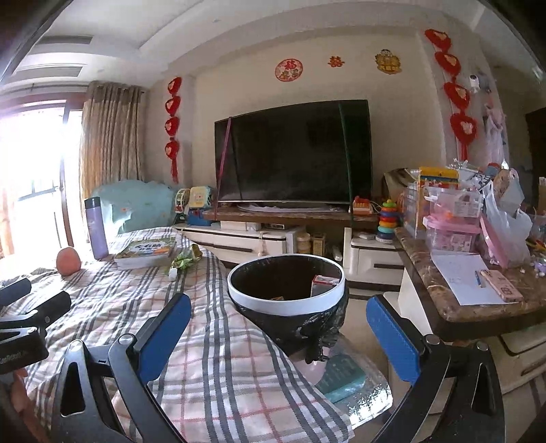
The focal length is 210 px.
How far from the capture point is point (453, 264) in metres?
0.422

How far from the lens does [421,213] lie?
62.6cm

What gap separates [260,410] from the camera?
0.135m

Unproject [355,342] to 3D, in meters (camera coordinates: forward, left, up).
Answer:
(0.760, -0.333, -0.469)

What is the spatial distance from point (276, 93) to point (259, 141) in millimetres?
524

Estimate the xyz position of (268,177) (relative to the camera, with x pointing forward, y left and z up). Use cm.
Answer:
(150.4, 5.7, 40.9)

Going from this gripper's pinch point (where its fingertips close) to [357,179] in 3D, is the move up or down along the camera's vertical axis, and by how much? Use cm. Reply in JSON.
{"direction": "up", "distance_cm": 37.3}

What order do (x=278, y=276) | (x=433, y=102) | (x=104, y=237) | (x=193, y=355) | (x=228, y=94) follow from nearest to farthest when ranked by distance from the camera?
1. (x=193, y=355)
2. (x=278, y=276)
3. (x=104, y=237)
4. (x=433, y=102)
5. (x=228, y=94)

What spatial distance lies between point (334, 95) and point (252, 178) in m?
0.941

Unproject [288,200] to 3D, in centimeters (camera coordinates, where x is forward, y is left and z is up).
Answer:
(148.3, -8.3, 23.2)

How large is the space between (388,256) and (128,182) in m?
2.628

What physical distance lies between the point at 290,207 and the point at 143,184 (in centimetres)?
167.8

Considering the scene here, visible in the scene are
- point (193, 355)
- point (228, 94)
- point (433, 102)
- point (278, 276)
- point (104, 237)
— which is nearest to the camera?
point (193, 355)

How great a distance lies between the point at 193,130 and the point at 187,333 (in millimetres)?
2181

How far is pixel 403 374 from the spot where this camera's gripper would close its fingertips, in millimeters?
89

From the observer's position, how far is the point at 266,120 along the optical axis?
137.9 cm

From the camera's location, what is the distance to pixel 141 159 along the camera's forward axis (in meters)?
2.222

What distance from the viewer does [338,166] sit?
126.5cm

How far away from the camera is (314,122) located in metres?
1.245

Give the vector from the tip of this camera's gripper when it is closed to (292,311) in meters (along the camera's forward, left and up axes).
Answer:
(0.137, -0.020, -0.069)

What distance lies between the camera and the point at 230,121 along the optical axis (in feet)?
4.874

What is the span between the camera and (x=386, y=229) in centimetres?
108.4

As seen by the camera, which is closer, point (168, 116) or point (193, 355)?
point (193, 355)

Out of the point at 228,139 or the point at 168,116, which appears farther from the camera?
the point at 168,116

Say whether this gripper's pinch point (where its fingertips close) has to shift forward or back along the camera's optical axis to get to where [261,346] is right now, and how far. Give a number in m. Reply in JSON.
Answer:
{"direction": "forward", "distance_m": 0.094}

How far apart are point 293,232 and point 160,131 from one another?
2.083 meters

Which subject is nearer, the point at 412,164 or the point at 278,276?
the point at 278,276
